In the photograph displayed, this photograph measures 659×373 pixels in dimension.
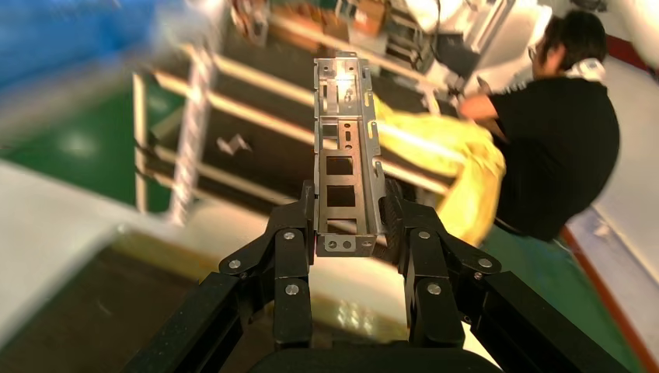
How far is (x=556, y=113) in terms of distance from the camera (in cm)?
115.5

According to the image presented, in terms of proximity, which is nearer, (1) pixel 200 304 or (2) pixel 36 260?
(1) pixel 200 304

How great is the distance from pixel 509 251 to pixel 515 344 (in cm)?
246.7

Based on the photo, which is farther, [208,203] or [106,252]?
[208,203]

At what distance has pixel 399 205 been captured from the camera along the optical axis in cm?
14.3

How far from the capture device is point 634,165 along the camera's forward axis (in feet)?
8.164

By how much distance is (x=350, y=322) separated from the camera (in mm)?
523

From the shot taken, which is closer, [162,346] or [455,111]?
[162,346]

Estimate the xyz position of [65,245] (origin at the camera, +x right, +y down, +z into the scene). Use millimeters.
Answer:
(-358, 75, 453)

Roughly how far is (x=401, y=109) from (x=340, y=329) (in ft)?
2.864

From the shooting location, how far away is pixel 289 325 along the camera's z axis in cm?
8.4

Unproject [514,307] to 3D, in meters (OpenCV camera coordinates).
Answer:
(0.049, 0.031, 0.090)

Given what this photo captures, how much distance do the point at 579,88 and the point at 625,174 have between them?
197.7cm

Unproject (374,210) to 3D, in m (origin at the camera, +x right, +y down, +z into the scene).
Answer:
(0.020, 0.009, 0.155)

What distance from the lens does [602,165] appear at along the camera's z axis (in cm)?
121.3

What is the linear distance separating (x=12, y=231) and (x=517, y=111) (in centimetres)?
137.8

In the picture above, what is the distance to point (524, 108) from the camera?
3.932 ft

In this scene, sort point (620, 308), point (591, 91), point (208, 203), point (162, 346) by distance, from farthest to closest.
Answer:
point (620, 308) > point (591, 91) > point (208, 203) > point (162, 346)

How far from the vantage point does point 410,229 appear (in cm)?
12.5

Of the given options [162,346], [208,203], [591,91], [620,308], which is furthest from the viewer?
[620,308]

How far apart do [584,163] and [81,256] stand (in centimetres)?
146.2

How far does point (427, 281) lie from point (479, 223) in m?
1.025

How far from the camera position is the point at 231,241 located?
559mm
